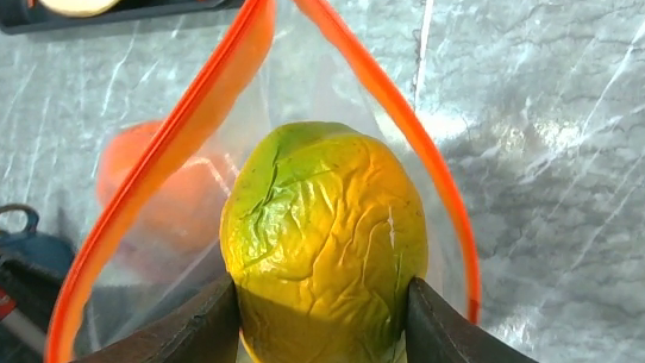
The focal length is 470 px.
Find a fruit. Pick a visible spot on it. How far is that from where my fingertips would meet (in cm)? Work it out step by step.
Where the fingertips would meet: at (322, 290), depth ≈ 14.9 cm
Fruit: at (325, 233), depth ≈ 12.1 cm
Forward = object depth − fingertip depth = 12.1 − 14.9 = -2.8 cm
Right of the fingertips ≈ 0.2 cm
Down from the fingertips ≈ -1.8 cm
Total distance = √(forward² + right² + down²) = √((-2.8)² + 0.2² + (-1.8)²) = 3.3 cm
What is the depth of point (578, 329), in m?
0.197
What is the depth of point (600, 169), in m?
0.188
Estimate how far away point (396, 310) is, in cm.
13.5
